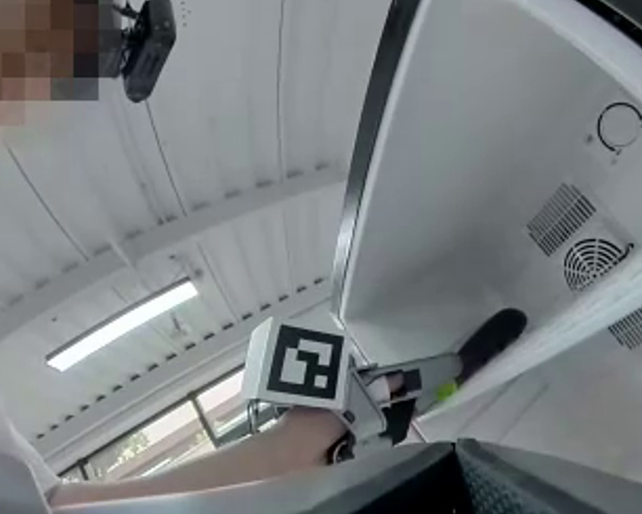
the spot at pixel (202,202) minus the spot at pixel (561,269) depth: 6.8 ft
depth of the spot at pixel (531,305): 1.1 ft
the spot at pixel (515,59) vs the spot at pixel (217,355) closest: The spot at pixel (515,59)
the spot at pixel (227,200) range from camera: 8.0 ft
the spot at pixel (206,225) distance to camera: 7.7 ft
